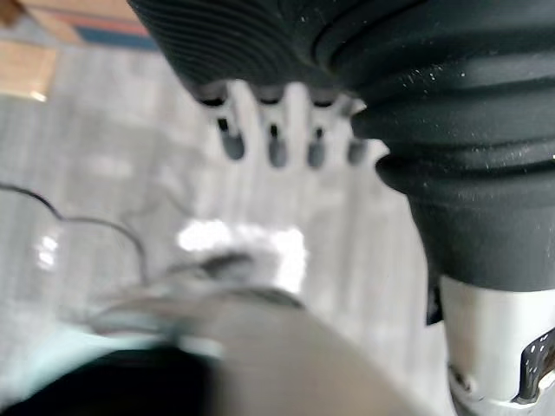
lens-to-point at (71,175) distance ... 50.9 cm
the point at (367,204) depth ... 61.5 cm
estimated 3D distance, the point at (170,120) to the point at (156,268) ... 30.4 cm
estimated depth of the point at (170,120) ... 54.5 cm
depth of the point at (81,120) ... 52.0 cm
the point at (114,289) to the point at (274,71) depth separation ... 41.9 cm
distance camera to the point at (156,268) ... 52.0 cm
